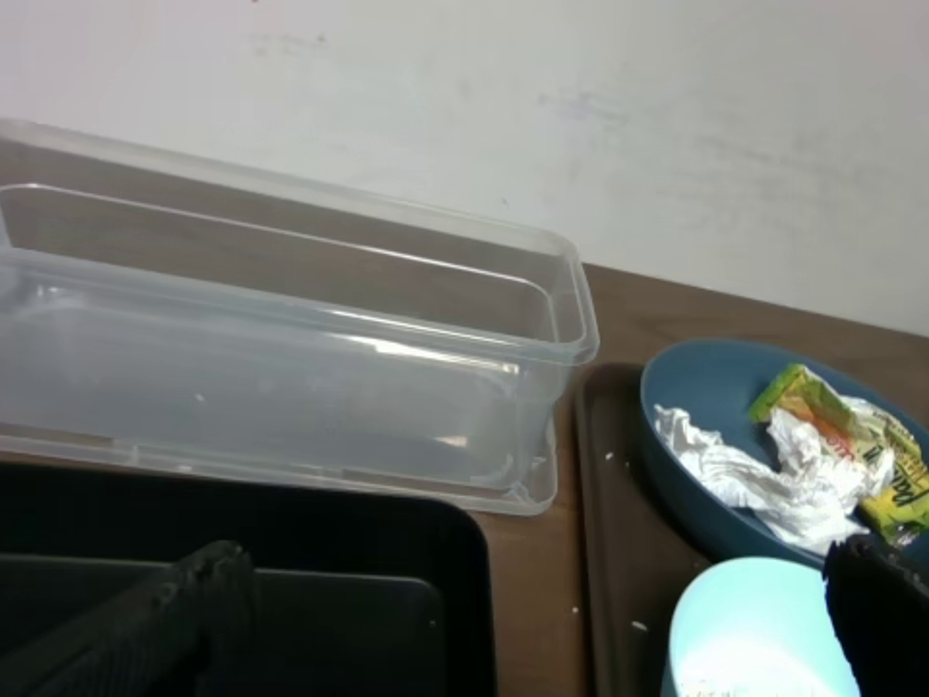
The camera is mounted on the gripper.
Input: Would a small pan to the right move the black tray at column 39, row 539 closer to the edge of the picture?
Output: yes
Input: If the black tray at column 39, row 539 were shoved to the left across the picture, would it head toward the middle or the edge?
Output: the edge
